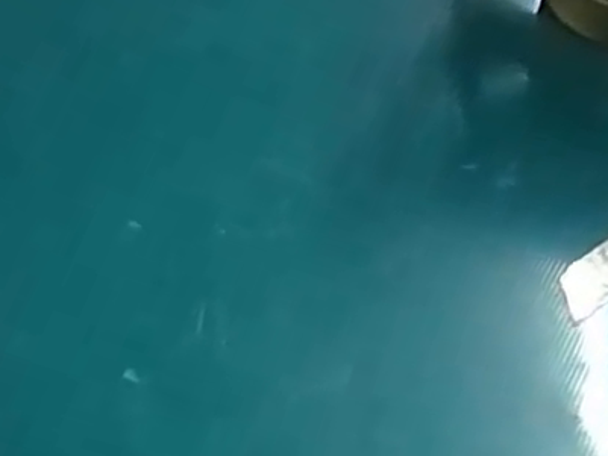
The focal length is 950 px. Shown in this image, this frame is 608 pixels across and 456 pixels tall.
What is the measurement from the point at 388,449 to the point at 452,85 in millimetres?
179

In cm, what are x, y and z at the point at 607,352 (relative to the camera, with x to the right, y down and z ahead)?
(9.5, 3.9, 29.3)

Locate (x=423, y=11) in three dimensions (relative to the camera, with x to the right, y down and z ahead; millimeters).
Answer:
(52, -94, 412)

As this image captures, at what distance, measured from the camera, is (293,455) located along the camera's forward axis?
0.28 m

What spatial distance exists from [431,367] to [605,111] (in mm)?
142

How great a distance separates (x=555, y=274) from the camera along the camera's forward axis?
31.4cm

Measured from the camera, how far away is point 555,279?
0.31m

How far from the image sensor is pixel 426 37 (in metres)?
0.41

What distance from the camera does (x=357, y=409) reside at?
29.1 centimetres

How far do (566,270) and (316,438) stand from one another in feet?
0.33

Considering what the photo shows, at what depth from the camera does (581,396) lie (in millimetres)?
284

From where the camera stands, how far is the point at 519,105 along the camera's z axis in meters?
0.39

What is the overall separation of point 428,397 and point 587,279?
6.8cm

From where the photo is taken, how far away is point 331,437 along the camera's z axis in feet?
0.93

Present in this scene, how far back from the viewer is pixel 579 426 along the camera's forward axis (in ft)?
0.91

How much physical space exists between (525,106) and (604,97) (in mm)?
32

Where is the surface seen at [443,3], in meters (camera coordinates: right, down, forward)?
(0.061, -0.099, 0.415)

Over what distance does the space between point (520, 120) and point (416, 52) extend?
0.183 feet
